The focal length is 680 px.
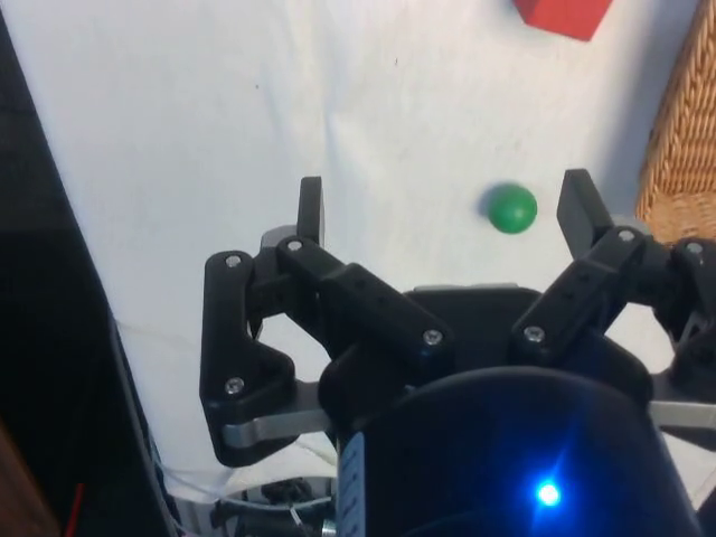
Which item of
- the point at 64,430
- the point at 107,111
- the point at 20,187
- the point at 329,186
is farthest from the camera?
the point at 20,187

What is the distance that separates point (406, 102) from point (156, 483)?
2.647 feet

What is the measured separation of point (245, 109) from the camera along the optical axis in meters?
0.556

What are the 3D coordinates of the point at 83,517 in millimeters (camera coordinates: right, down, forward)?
(-450, 385, 1116)

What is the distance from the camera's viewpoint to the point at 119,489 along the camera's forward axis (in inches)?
44.94

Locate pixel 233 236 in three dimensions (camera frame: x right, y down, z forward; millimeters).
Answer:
(-121, -42, 649)

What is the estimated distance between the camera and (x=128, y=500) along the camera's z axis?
3.703 feet

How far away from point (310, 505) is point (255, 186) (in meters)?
0.517

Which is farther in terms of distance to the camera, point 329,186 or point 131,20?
point 329,186

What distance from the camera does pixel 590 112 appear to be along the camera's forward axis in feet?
1.877

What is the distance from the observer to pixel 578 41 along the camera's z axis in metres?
0.529

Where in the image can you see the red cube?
(565, 17)

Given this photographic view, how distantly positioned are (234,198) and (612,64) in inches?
13.26

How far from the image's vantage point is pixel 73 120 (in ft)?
1.842

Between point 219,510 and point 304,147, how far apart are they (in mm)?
619

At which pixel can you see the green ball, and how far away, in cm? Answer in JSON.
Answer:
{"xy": [511, 208], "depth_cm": 59.4}

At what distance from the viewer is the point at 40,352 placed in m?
1.349

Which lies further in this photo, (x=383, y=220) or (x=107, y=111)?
(x=383, y=220)

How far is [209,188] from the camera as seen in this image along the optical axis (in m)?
0.610
